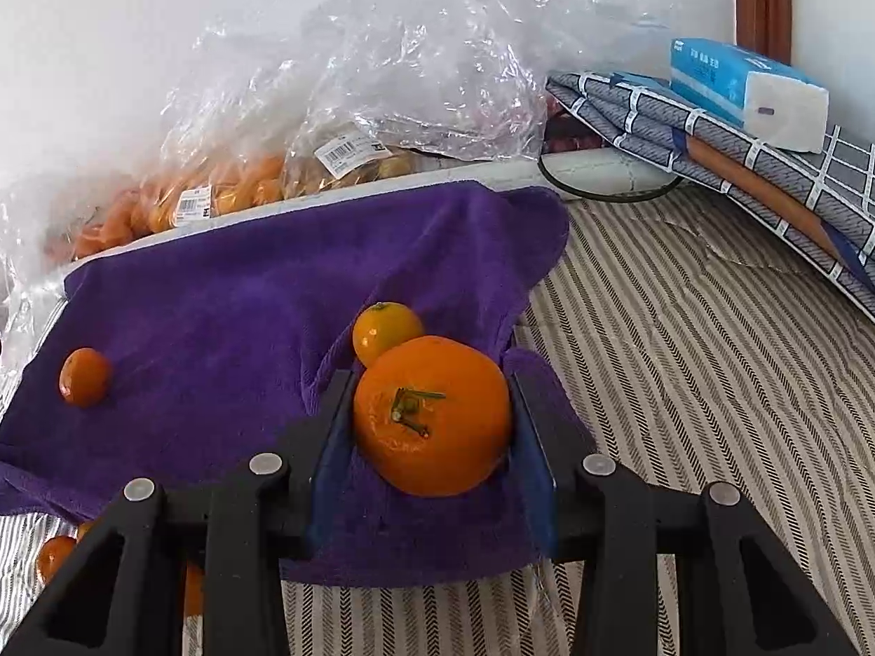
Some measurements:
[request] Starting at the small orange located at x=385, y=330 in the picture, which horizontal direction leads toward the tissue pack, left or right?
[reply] Right.
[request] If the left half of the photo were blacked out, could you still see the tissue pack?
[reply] Yes.
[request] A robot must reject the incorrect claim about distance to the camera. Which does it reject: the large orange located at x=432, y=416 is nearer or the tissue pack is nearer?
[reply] The tissue pack is nearer.
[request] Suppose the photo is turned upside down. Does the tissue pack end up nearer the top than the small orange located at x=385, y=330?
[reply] No.
